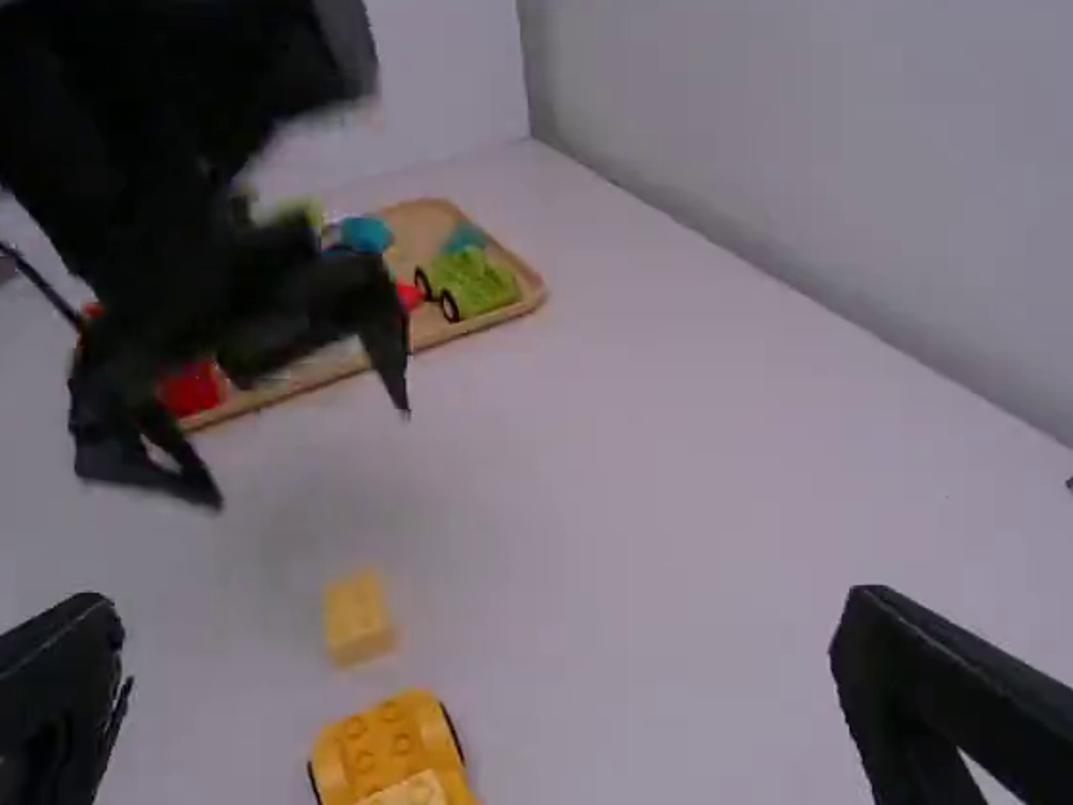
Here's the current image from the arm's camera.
Operator: Is the width of the block near column 362, row 633 under 1 cm?
[1] Yes
[2] No
Robot: [2]
Operator: To land on the block near column 362, row 633, should the car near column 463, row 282 move up or down on screen?
[1] down
[2] up
Robot: [1]
Operator: Moving the block near column 362, row 633 so it sits at the car: farther from the camera, or closer to the camera?
[1] closer
[2] farther
Robot: [2]
